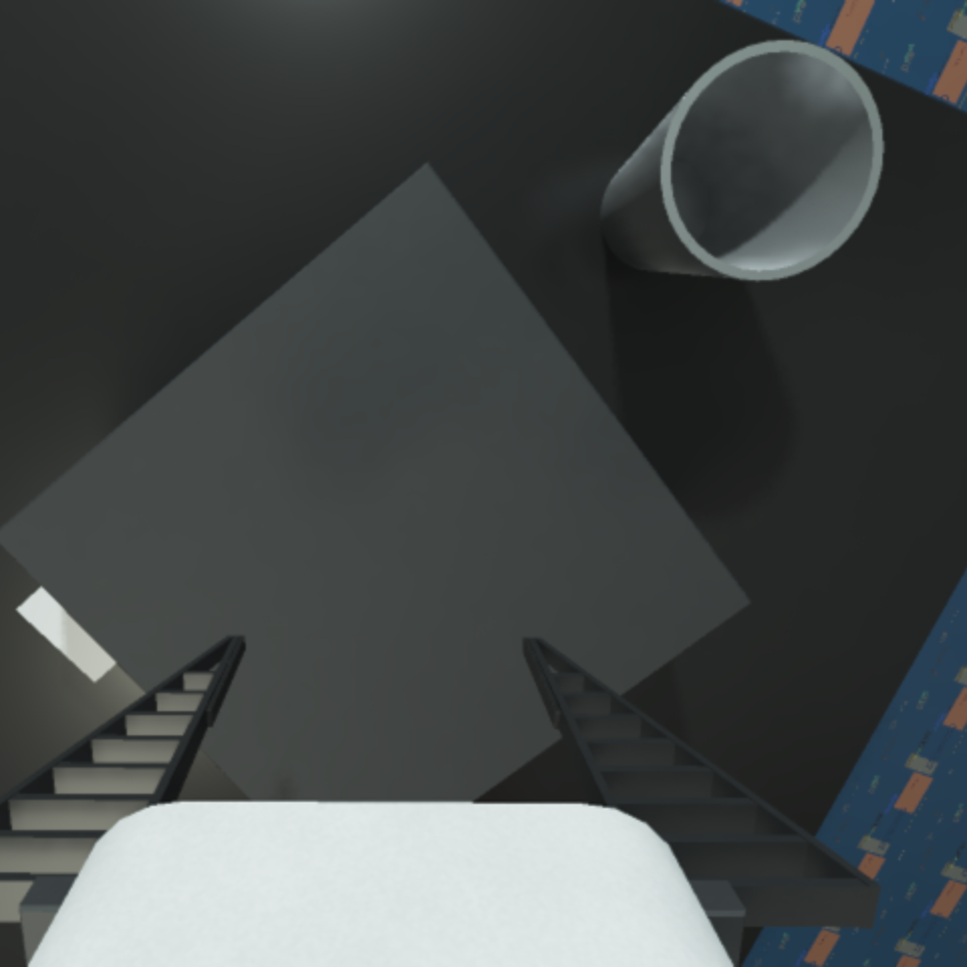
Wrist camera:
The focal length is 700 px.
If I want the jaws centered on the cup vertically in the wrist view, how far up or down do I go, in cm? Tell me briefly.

Go 13.5 centimetres up.

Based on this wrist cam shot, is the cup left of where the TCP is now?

Nope.

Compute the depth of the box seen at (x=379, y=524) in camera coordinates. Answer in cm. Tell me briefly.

Its depth is about 22.5 centimetres.

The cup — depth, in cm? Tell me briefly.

Estimated at 26.3 centimetres.

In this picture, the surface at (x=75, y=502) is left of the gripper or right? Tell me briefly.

Should be left.

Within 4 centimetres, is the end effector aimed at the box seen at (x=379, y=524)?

Yep.

